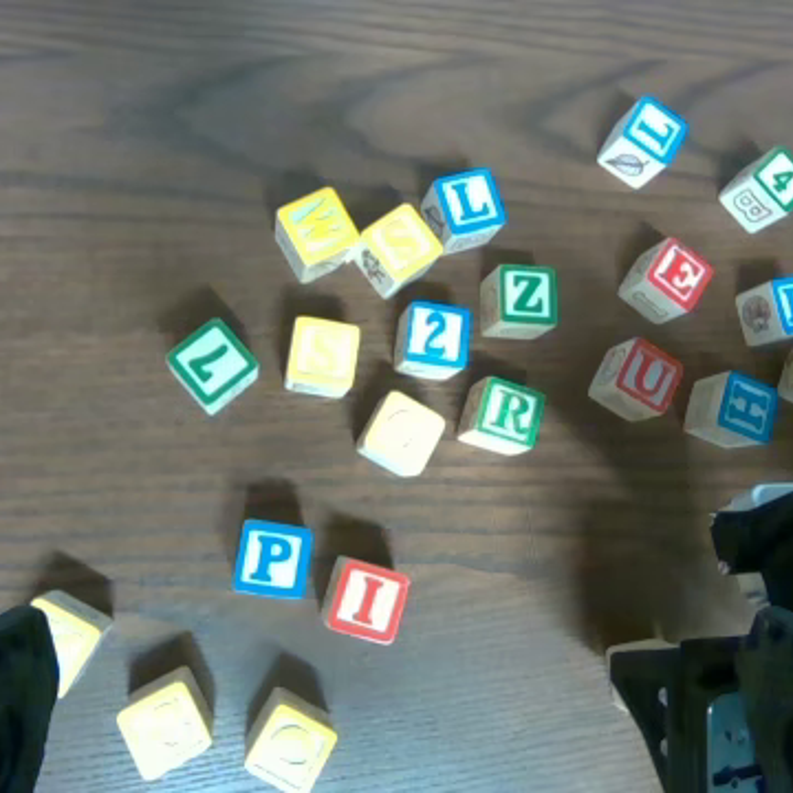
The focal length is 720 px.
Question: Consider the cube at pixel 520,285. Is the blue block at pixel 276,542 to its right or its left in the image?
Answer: left

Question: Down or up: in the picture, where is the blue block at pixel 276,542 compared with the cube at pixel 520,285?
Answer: down

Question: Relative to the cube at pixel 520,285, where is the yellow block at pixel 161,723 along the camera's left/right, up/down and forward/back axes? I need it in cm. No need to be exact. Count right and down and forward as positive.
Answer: -16, 19, -6

